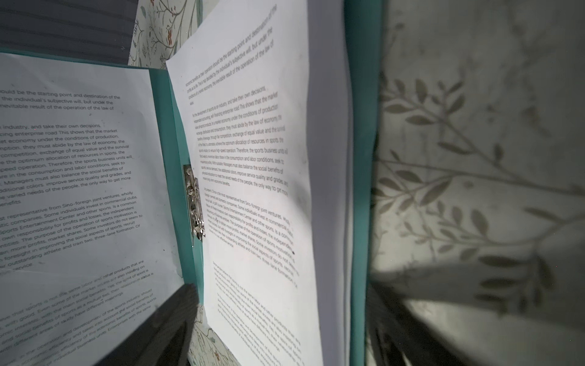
Query: Approach-axis distance from fingertips to the metal clip at (192, 184), please. Round it.
Result: 6 in
Query: what sideways move puts the gripper in line with the metal clip at (192, 184)? Round it.
Result: left 4 in
